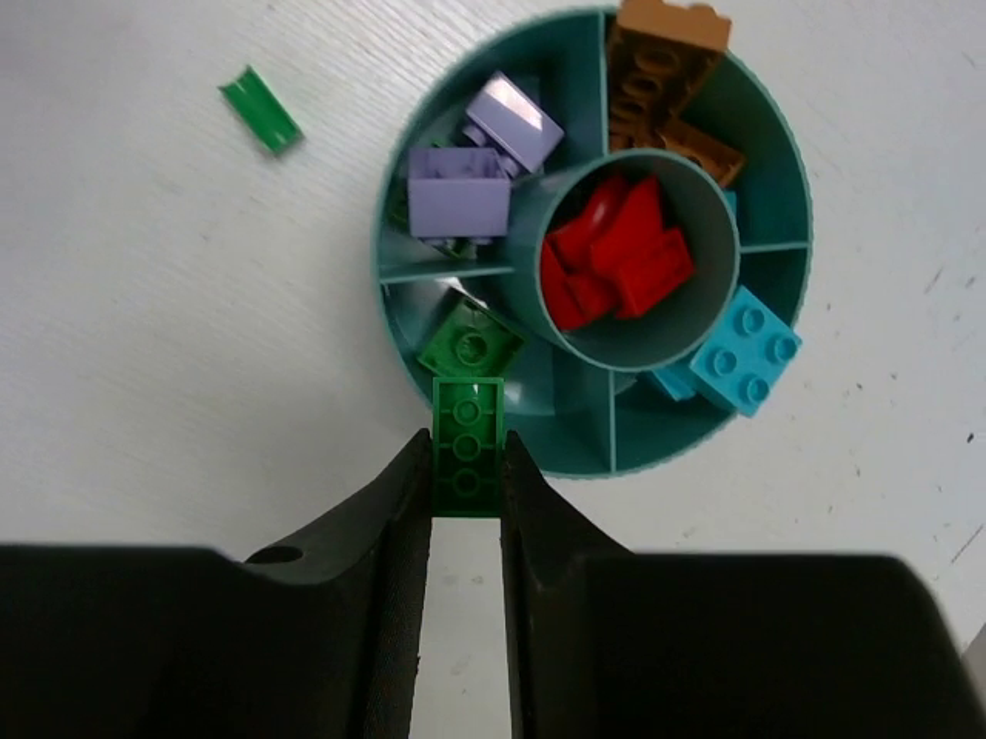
What's the purple lego seen at [456, 185]'s width in centimeters? -> The purple lego seen at [456, 185] has a width of 3.1 centimeters.
Give the depth of the small green lego seen at [473, 345] relative to the camera. Use centimeters. -> The small green lego seen at [473, 345] sits 23.9 centimeters from the camera.
Measure the straight-line distance from the teal divided bowl seen at [590, 419] to the purple lego seen at [456, 185]. Use centimeters. -> A straight line from the teal divided bowl seen at [590, 419] to the purple lego seen at [456, 185] would be 9.7 centimeters long.
which one closer to camera, the purple lego seen at [456, 185] or the teal divided bowl seen at [590, 419]? -> Of the purple lego seen at [456, 185] and the teal divided bowl seen at [590, 419], the shallower in depth is the purple lego.
